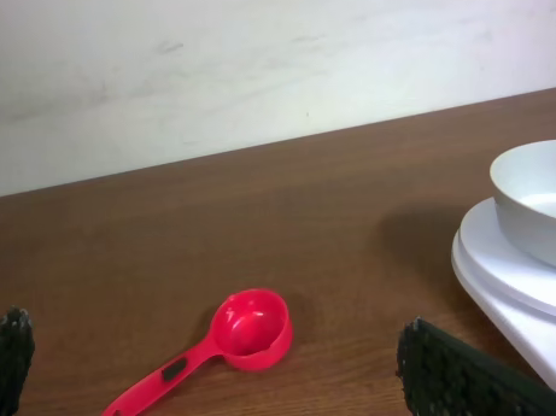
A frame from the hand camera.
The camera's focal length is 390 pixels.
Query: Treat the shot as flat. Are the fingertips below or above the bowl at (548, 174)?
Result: Below
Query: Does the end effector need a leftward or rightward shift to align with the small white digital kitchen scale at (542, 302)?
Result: Right
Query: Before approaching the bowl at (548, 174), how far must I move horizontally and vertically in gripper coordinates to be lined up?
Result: Right by 25.1 cm, down by 4.2 cm
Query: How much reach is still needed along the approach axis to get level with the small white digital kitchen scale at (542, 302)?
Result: 11.7 cm
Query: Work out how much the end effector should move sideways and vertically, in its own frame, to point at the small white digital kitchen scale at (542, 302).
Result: Right by 19.8 cm, down by 9.0 cm
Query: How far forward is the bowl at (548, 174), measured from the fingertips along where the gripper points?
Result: 20.8 cm
